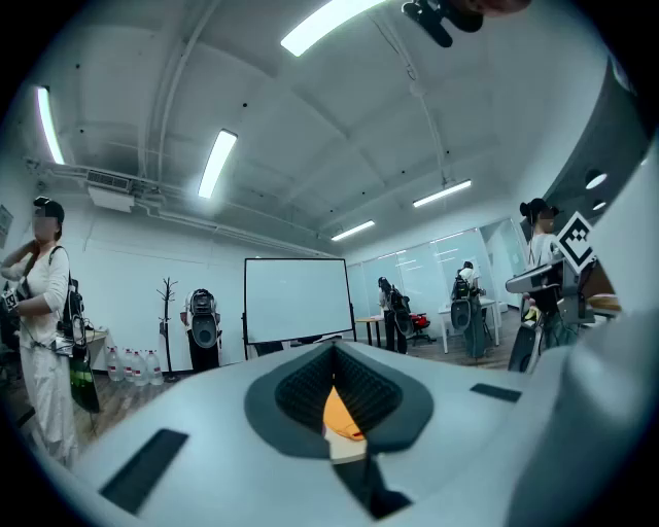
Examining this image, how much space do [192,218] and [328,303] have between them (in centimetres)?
280.7

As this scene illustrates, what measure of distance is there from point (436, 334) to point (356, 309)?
2.354 meters

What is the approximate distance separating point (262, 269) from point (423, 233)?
3933mm

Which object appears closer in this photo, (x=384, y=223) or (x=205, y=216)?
(x=205, y=216)

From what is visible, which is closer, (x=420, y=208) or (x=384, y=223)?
(x=420, y=208)

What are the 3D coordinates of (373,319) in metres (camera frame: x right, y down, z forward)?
(0.896, 1.135, 3.067)

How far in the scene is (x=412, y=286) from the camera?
374.3cm

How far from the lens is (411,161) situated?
2710 mm

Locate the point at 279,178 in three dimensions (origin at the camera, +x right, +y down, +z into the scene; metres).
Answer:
(-1.073, -1.845, 2.970)

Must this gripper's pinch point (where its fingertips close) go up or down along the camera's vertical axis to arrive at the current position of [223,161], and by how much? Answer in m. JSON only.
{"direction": "up", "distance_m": 1.280}

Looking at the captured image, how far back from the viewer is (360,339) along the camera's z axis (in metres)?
4.409

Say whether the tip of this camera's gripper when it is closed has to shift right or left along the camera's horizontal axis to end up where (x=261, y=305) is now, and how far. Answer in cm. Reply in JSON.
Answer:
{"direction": "left", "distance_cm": 71.7}

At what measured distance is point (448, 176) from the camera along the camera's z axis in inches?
109.25

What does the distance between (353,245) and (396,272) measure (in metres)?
1.707

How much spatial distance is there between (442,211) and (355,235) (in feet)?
8.826

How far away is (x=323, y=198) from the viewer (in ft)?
12.374

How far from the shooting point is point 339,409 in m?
0.460

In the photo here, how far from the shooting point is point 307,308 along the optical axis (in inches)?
65.44

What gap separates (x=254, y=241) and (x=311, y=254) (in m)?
1.771

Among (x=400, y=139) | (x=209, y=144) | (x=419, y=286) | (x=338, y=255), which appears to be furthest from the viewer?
(x=338, y=255)

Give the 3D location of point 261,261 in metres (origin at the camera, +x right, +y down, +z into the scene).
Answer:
(-0.750, -0.034, 1.607)

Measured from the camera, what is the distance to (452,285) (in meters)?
3.096

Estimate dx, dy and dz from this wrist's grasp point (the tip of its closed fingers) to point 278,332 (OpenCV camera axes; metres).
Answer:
(-0.539, 0.648, 1.375)

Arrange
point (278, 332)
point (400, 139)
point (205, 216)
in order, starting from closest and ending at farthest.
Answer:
point (278, 332), point (400, 139), point (205, 216)

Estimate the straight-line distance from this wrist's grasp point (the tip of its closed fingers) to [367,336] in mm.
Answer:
4821

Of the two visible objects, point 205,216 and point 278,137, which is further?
point 205,216

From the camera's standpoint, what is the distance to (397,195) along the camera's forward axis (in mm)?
3580
